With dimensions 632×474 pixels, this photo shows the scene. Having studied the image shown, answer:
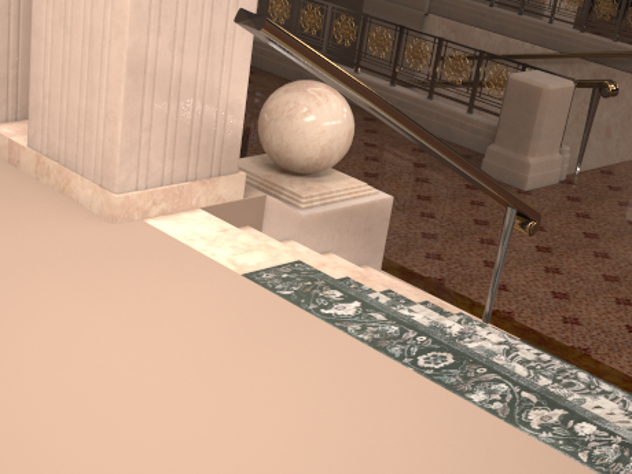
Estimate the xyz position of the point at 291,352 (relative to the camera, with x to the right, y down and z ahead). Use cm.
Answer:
(-9, 41, 427)

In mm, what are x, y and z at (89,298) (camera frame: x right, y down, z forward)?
(-840, 228, 4451)

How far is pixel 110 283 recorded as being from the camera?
15.1ft

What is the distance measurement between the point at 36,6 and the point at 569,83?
5.24 metres

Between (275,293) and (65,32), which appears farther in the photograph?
(65,32)

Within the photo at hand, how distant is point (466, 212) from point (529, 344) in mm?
2460

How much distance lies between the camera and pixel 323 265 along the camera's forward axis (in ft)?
17.8

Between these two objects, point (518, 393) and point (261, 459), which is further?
point (518, 393)

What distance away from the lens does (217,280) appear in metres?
4.76

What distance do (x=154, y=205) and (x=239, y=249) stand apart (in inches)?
18.7

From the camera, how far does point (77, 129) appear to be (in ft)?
17.3

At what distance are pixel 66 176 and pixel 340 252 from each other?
1602mm

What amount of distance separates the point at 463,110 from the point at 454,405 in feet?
22.2

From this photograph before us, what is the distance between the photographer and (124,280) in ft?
15.2

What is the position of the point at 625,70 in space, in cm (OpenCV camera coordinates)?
(344, -183, 1410)

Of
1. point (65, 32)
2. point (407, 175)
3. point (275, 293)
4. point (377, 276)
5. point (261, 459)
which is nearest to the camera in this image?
point (261, 459)

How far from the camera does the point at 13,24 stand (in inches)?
226

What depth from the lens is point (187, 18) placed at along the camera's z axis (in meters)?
5.11

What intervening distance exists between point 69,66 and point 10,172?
66 centimetres

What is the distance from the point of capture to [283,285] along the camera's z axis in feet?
15.8

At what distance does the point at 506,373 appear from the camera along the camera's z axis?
4.35m

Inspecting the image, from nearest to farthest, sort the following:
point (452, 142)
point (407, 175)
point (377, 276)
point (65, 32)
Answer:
point (65, 32)
point (377, 276)
point (407, 175)
point (452, 142)

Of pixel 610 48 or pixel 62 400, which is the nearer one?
pixel 62 400
